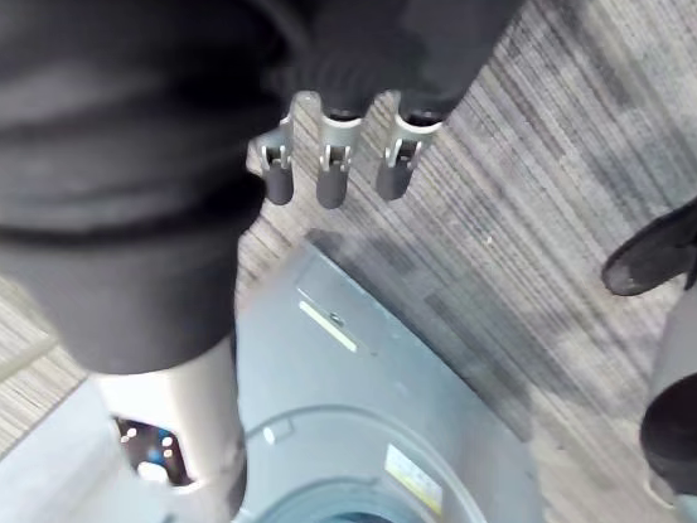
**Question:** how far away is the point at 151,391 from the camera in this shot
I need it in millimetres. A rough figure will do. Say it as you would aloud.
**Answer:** sixty-four millimetres

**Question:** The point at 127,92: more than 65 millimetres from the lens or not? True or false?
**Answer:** false

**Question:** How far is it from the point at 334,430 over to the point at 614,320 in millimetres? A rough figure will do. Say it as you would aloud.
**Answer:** four hundred nine millimetres

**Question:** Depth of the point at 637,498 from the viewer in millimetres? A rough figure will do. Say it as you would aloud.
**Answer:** seven hundred nine millimetres

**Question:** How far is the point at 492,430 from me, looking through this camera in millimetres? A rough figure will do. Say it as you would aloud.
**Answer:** six hundred thirty-eight millimetres

